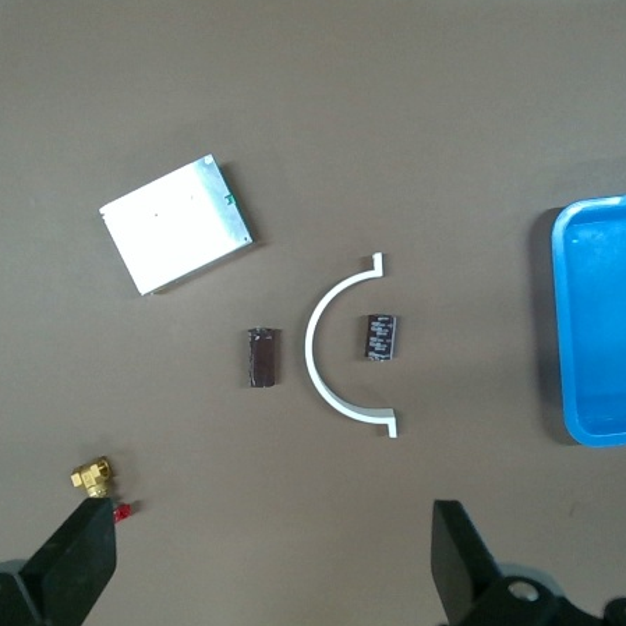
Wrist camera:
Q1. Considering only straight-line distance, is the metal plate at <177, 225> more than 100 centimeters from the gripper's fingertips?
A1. No.

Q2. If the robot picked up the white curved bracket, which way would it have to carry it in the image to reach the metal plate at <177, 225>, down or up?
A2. up

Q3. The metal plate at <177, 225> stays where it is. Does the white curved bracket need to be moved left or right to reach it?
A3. left

